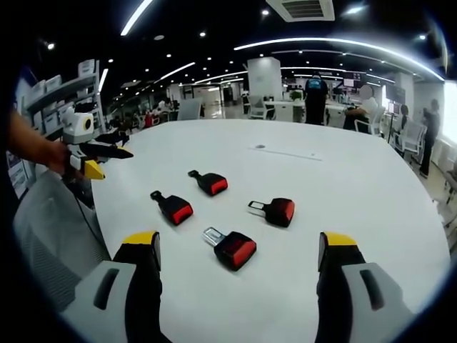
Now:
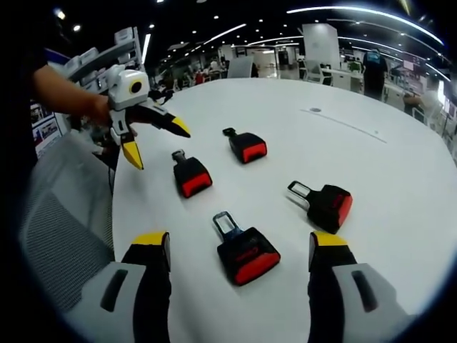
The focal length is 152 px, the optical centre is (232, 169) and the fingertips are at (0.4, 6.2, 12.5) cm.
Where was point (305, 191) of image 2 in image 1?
[260, 206]
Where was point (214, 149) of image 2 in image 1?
[185, 188]
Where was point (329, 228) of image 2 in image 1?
[283, 224]
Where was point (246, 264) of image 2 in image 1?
[237, 250]
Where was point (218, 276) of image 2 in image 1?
[218, 268]
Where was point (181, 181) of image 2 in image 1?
[171, 212]
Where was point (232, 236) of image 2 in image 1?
[221, 239]
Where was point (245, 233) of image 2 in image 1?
[229, 235]
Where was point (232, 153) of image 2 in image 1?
[200, 189]
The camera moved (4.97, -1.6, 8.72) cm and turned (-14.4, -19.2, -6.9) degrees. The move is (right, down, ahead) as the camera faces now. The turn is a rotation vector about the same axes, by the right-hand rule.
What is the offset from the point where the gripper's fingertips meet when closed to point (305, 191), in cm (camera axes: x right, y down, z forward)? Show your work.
Same point in image 1: (260, 206)
Lens distortion: too large to triangulate
Depth by eye ≈ 18.7 cm
Right of the camera ≈ 9.8 cm
Down from the camera ≈ 3.1 cm
From the fingertips = (right, down, depth) - fingertips = (9.8, 3.1, 18.7) - (0.4, 6.2, 12.5) = (9.4, -3.1, 6.2) cm
Between the fingers? no
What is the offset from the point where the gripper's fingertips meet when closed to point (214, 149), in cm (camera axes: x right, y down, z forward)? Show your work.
Same point in image 1: (185, 188)
Lens distortion: too large to triangulate
Depth by eye ≈ 33.3 cm
Right of the camera = (x - centre x) × depth / focal length = (214 - 232) × 33.3 / 152 = -3.9 cm
Down from the camera = (y - centre y) × depth / focal length = (149 - 169) × 33.3 / 152 = -4.4 cm
From the fingertips = (right, down, depth) - fingertips = (-3.9, -4.4, 33.3) - (0.4, 6.2, 12.5) = (-4.3, -10.6, 20.8) cm
Between the fingers? no
